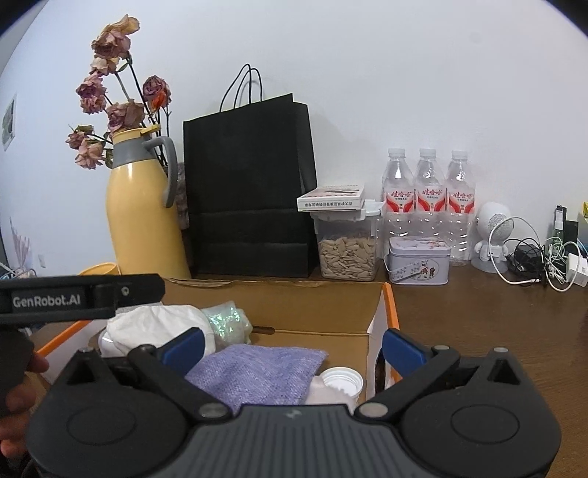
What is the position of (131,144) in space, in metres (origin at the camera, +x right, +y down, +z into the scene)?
(-0.283, -0.209, 0.379)

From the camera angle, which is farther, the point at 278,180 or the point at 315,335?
the point at 278,180

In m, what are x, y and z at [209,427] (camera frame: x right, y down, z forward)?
(-0.018, 0.034, 0.049)

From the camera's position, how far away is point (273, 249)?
0.492 m

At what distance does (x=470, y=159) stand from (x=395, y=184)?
0.176m

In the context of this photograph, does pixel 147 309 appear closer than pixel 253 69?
Yes

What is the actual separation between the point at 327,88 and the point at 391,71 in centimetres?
13.7

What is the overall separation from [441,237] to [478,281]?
0.110 metres

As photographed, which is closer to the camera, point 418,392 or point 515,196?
point 418,392

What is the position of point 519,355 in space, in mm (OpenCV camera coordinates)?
(257, 103, 220)

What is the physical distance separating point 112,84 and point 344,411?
39.34 inches

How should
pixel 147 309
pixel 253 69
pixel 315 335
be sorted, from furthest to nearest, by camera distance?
pixel 253 69 → pixel 315 335 → pixel 147 309

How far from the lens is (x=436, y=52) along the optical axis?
0.364m

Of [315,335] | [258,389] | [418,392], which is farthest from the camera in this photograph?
[315,335]

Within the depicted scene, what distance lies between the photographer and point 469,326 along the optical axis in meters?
0.294

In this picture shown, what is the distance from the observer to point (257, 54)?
0.467 metres

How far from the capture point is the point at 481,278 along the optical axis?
409 millimetres

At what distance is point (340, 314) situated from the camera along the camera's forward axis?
0.303 meters

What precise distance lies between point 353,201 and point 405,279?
0.509 ft

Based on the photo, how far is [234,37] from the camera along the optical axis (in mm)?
460

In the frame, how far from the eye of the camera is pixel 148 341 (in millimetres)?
189

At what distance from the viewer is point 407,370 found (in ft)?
0.335

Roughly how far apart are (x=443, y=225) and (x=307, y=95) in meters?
0.370
